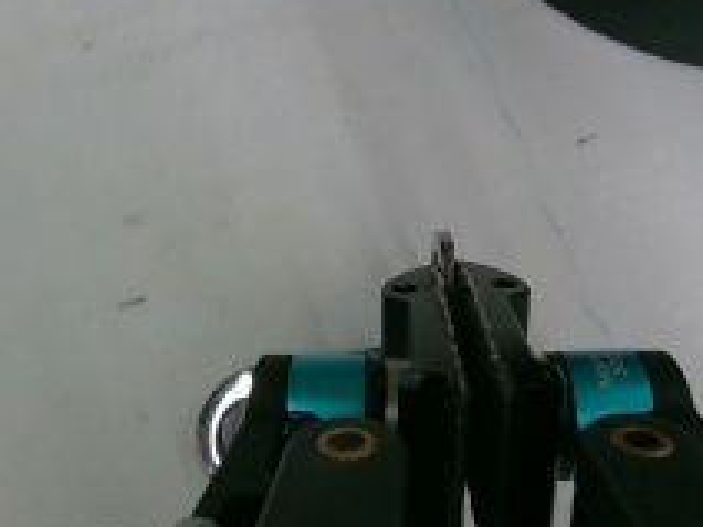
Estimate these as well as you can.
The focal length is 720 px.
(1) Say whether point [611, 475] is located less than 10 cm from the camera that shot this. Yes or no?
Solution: yes
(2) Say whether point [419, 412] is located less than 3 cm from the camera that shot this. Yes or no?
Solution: no
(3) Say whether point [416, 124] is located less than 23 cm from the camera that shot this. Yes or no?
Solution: yes
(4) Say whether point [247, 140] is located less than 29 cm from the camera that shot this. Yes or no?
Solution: yes
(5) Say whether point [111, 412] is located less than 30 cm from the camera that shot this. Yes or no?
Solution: yes
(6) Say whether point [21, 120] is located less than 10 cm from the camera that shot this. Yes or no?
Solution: no
